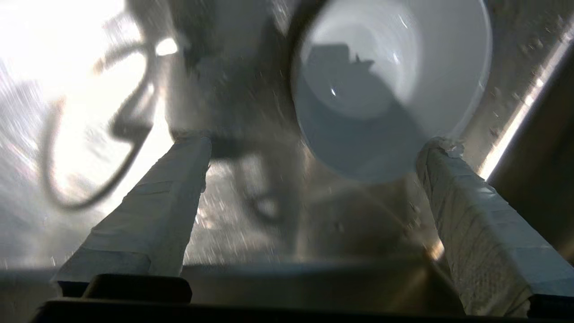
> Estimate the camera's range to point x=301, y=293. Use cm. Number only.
24.5
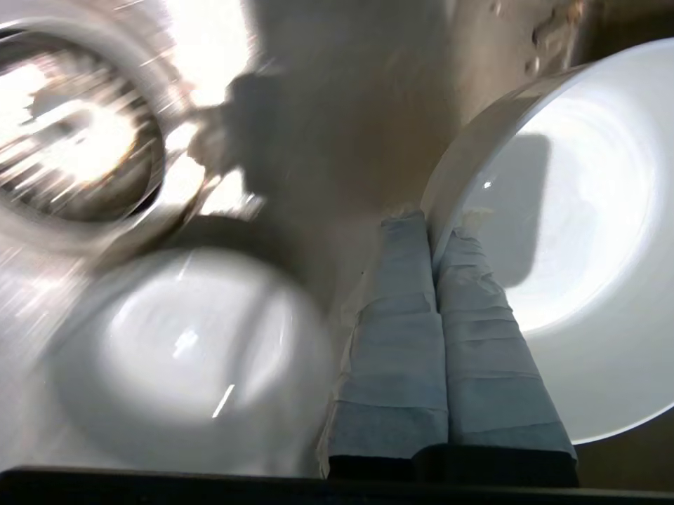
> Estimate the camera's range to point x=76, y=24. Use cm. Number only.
19.3
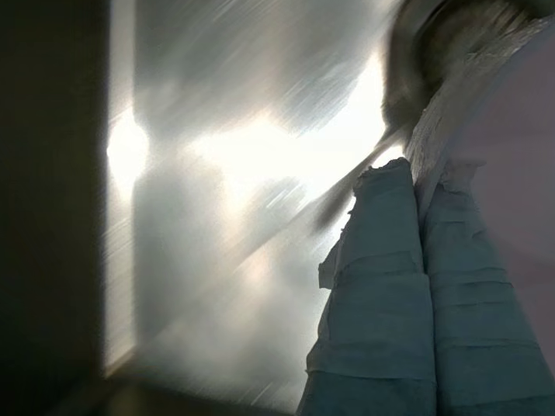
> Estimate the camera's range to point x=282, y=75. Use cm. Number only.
33.9
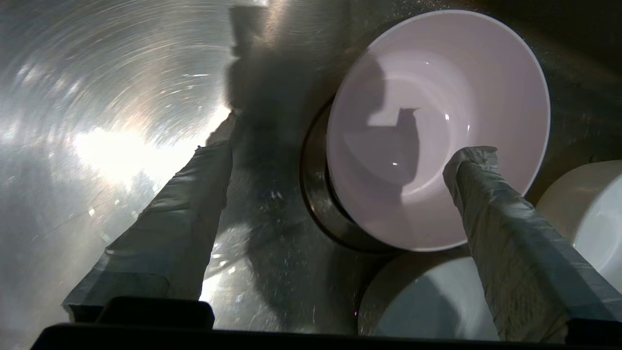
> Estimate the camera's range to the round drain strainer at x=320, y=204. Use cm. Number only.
20.0
